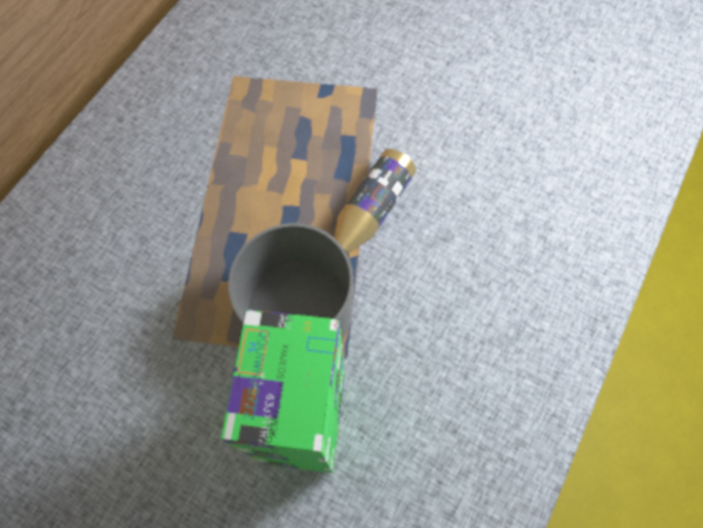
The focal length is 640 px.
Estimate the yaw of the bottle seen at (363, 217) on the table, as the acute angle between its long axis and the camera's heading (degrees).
33 degrees
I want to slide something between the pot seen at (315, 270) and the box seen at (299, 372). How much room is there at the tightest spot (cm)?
0.9 centimetres
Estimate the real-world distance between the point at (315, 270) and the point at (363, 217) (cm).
9.8 centimetres
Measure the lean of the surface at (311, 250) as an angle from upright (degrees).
1 degree
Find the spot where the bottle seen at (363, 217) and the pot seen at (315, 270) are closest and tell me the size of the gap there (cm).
0.6 centimetres
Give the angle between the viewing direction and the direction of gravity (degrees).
21 degrees
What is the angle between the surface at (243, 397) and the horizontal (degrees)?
0 degrees
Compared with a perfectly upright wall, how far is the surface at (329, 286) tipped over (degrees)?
90 degrees
